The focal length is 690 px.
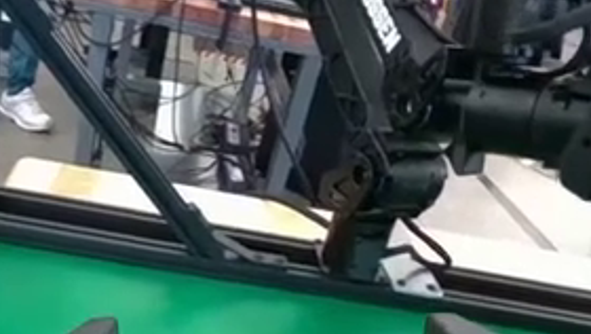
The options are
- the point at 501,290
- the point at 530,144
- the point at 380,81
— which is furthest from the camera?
the point at 501,290

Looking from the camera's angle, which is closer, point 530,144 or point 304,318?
point 530,144

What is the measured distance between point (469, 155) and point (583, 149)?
119 mm

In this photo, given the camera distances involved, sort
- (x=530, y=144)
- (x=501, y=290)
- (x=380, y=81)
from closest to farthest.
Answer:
(x=530, y=144) → (x=380, y=81) → (x=501, y=290)

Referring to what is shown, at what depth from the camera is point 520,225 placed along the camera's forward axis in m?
3.273

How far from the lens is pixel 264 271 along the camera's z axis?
2.052ft

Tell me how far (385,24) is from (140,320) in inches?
12.44

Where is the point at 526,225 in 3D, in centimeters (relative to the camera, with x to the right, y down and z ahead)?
(104.5, 27.5, 329.4)

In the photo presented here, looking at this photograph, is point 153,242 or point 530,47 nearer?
point 530,47

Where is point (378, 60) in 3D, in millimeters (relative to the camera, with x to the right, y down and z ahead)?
(67, -88, 599)

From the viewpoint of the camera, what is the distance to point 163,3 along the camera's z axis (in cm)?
185.7

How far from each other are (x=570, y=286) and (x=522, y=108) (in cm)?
35.4

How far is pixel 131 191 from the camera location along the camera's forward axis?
0.711 m

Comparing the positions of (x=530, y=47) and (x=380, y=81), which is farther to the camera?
(x=380, y=81)

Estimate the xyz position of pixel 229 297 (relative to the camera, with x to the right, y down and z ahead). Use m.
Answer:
(-0.060, 0.115, 0.598)

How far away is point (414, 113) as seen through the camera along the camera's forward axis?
22.06 inches

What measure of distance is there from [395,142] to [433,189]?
56mm

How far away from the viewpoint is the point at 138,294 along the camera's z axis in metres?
0.561

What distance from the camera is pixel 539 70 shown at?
1.661 feet

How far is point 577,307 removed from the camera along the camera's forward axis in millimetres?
739

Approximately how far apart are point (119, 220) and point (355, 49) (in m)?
0.266

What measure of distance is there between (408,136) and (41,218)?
34.2cm

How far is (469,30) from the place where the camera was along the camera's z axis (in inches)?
20.97
